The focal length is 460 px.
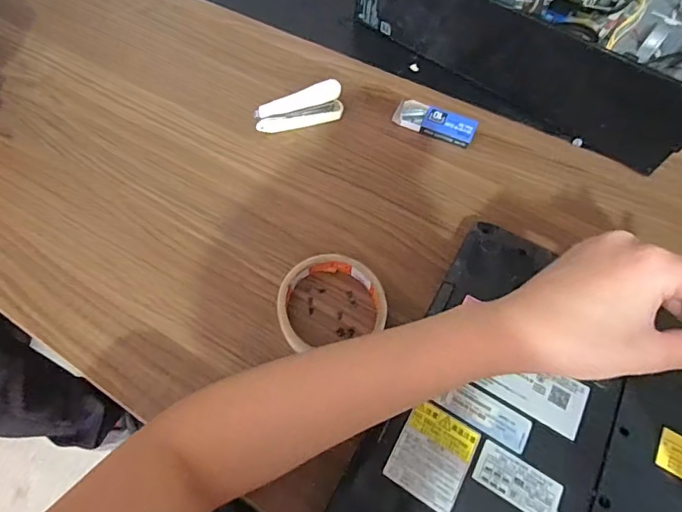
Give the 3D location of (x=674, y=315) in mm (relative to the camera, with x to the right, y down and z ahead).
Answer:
(183, 30, 282)

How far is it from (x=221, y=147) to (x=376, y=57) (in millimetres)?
238

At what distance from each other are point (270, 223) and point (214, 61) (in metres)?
0.244

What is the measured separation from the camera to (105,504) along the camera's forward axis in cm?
24.3

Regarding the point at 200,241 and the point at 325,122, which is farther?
the point at 325,122

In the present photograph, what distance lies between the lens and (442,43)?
0.503m

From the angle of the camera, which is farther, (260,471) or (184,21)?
(184,21)

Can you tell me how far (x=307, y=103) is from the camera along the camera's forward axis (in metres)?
0.461

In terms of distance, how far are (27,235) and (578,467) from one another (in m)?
0.479

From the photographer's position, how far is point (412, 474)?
1.052ft

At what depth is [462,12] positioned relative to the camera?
0.463m

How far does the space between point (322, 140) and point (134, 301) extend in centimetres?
23.9

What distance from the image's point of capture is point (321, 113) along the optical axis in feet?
1.544

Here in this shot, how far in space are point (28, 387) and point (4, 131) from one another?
0.450 meters

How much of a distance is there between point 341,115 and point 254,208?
13.9 cm

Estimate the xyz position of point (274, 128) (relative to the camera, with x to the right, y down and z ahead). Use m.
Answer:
(-0.071, -0.135, 0.466)

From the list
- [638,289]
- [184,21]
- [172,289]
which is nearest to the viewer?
[638,289]

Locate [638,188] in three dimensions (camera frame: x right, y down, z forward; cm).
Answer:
(28.5, -6.9, 47.6)

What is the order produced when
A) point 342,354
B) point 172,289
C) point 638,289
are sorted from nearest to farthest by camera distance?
point 638,289 → point 342,354 → point 172,289

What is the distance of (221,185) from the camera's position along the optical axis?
0.443m

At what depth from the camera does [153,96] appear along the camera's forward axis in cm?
49.4

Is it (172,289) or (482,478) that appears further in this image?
(172,289)

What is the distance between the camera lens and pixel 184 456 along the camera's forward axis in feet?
0.852
